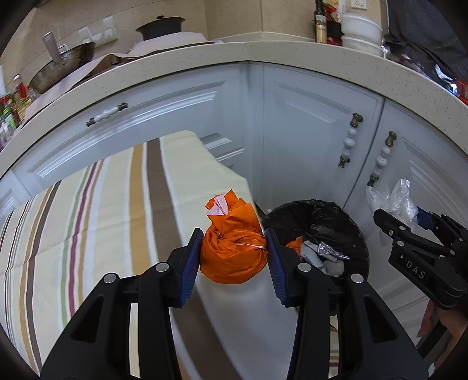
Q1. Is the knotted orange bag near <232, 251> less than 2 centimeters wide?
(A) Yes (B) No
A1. (B)

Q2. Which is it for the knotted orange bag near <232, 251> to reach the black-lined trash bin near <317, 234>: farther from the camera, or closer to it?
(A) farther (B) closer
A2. (A)

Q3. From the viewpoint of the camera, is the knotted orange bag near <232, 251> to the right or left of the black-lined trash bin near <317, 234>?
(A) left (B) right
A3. (A)

